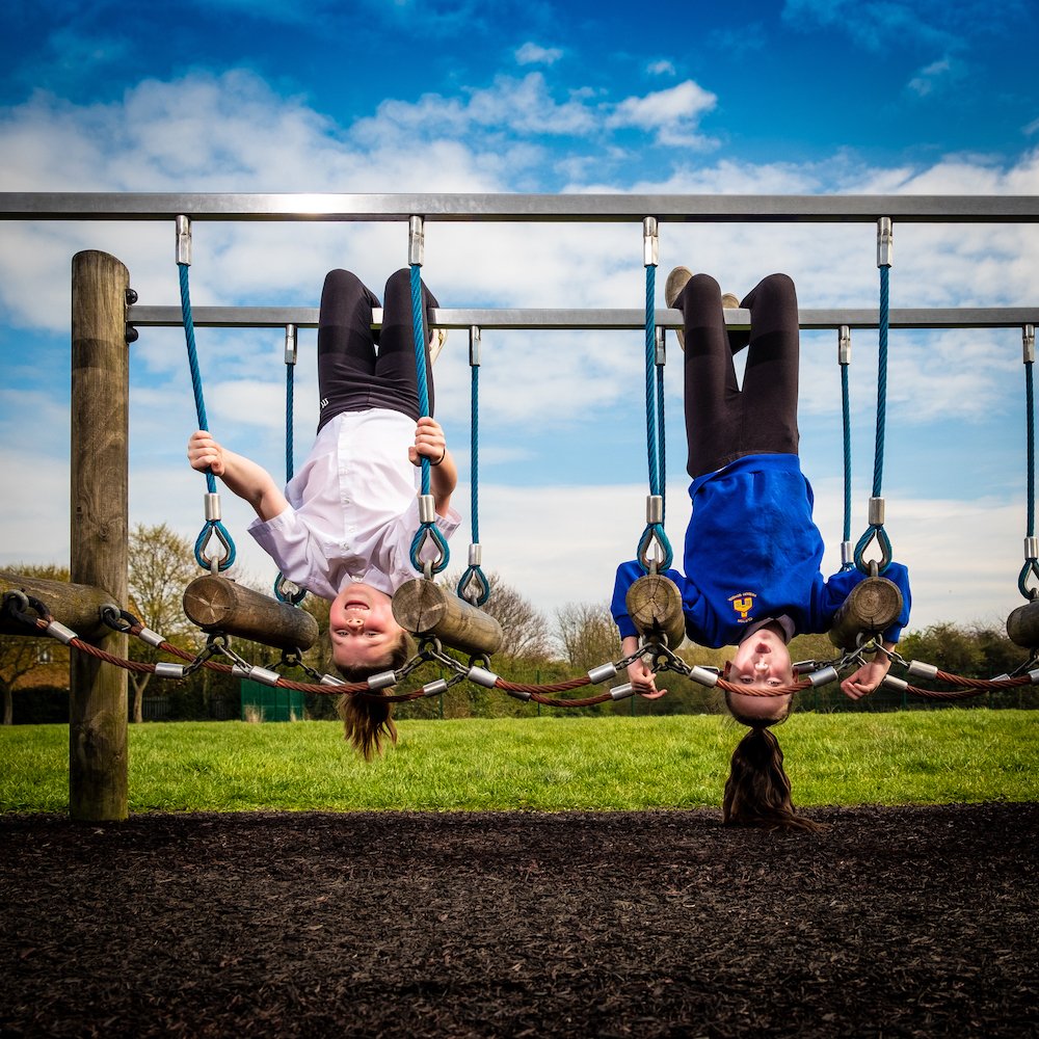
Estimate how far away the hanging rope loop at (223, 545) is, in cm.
439.5
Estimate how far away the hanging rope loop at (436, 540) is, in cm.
403.9
